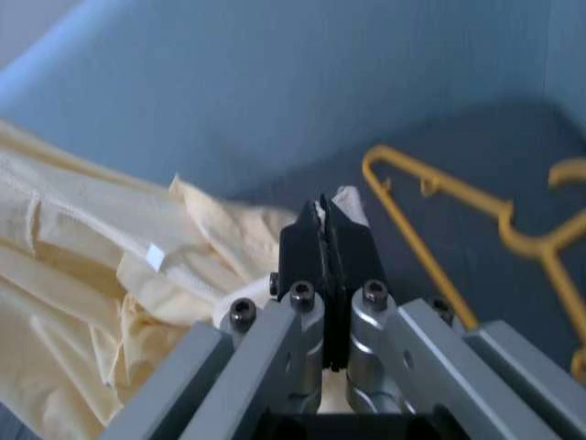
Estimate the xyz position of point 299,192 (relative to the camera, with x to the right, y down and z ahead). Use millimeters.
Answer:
(18, -43, 566)

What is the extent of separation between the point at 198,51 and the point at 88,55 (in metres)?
0.208

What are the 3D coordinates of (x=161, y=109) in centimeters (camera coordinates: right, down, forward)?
(-24.6, -16.2, 56.5)

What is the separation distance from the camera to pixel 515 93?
1.491 feet

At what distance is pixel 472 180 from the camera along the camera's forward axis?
406 millimetres

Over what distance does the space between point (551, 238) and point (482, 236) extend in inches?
2.52

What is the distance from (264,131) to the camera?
1.849 ft

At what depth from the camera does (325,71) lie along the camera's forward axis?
48.7cm

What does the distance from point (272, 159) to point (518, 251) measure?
0.412 meters

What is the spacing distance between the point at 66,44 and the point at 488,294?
0.714 m

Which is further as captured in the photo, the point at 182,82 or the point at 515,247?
the point at 182,82

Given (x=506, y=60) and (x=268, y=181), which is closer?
(x=506, y=60)

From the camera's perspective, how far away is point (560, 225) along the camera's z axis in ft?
1.064

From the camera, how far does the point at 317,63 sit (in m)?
0.482

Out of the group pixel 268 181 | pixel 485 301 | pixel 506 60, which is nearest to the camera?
pixel 485 301

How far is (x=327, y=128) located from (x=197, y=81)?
0.790 feet

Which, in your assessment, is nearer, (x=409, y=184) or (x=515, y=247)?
(x=515, y=247)

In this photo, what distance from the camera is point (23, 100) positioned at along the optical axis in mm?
594

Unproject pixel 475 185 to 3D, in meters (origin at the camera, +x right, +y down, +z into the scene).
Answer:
(0.250, -0.037, 0.398)

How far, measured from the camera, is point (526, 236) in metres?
0.333

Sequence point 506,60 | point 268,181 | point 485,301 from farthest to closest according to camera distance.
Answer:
1. point 268,181
2. point 506,60
3. point 485,301

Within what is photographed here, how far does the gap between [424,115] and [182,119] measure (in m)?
0.442

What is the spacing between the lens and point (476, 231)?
0.361 meters
